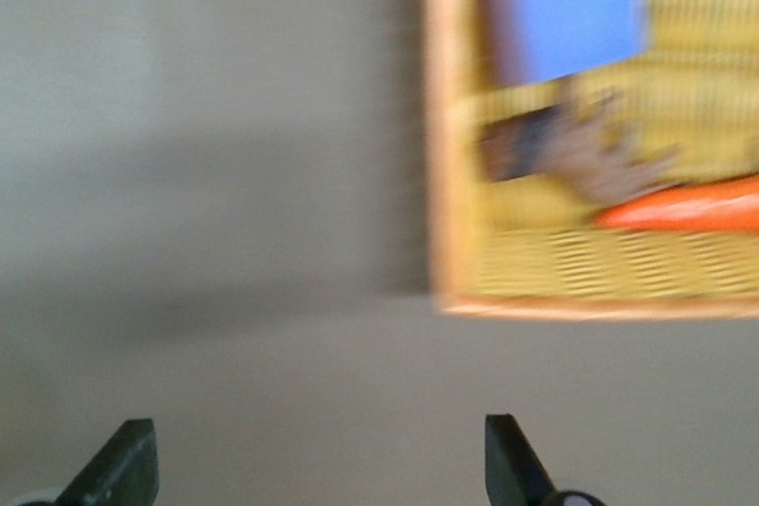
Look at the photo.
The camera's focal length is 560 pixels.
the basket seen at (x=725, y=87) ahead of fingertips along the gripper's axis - 192 mm.
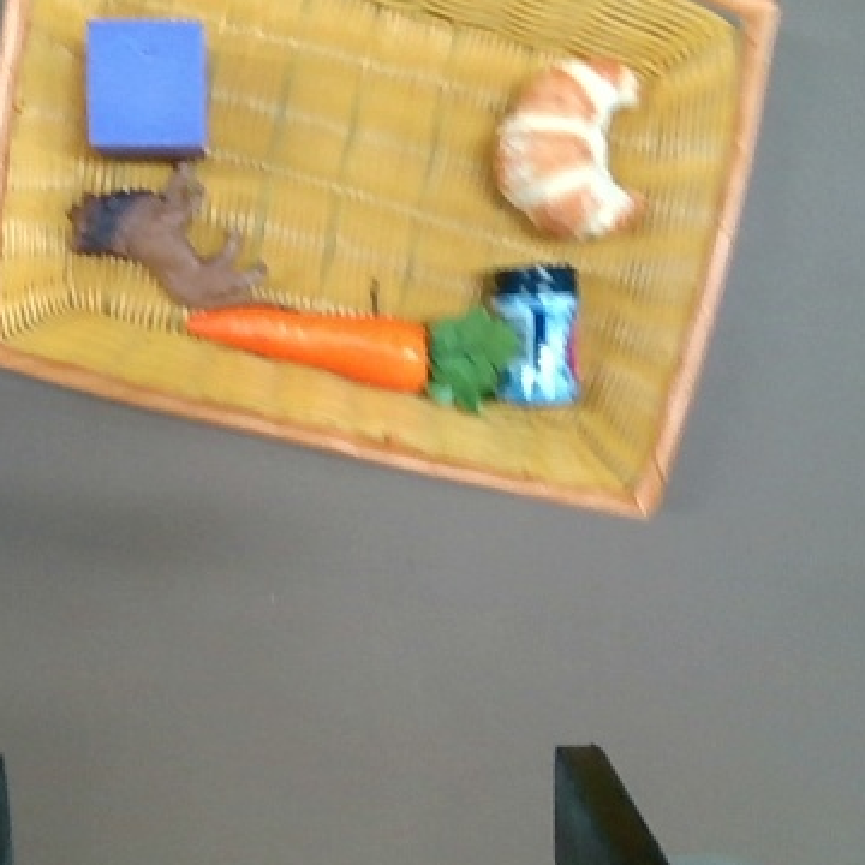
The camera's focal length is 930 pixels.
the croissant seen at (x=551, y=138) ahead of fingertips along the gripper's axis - 366 mm.
